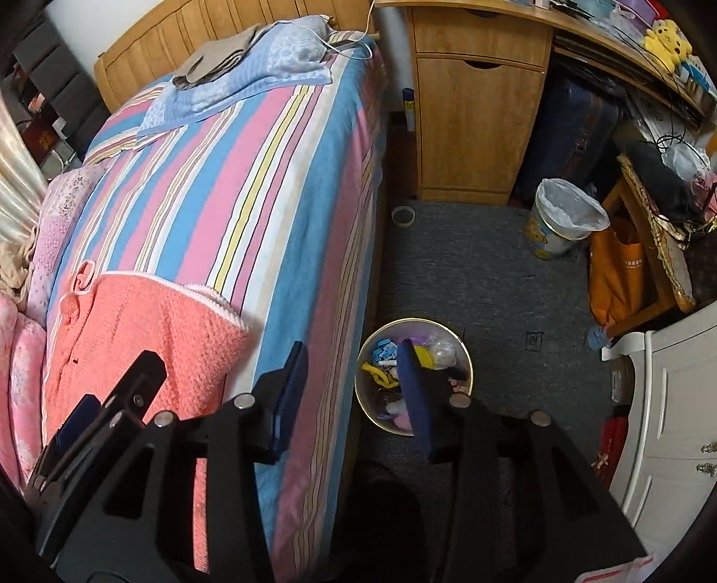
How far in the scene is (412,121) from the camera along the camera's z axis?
42.57 inches

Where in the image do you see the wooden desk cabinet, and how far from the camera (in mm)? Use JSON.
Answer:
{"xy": [475, 112], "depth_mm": 577}

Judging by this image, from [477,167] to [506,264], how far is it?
0.329 meters

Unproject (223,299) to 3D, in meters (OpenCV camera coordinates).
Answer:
(-0.155, 0.018, 0.300)

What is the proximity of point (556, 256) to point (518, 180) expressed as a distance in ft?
1.005

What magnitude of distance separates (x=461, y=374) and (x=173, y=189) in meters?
0.703

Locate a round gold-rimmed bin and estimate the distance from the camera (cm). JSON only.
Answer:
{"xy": [415, 320], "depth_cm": 55.9}

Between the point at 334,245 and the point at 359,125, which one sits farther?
the point at 359,125

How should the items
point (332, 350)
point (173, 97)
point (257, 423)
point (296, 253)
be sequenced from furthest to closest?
point (173, 97)
point (332, 350)
point (296, 253)
point (257, 423)

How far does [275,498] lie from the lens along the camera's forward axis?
258 mm

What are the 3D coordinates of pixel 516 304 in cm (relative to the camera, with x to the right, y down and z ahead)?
(50.4, 6.3, 75.4)

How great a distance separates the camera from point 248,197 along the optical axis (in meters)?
0.368

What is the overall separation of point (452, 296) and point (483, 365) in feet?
0.757

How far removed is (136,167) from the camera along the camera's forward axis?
0.596m

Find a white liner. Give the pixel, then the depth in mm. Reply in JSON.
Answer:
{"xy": [569, 215], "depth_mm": 589}

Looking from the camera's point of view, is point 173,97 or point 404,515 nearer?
point 404,515

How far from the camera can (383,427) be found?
0.480m

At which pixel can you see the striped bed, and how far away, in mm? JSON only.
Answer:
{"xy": [247, 180], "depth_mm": 385}

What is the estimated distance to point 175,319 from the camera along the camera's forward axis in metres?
0.297

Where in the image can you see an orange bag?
[619,269]

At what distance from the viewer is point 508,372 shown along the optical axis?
2.244 ft

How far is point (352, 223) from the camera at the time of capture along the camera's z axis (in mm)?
484
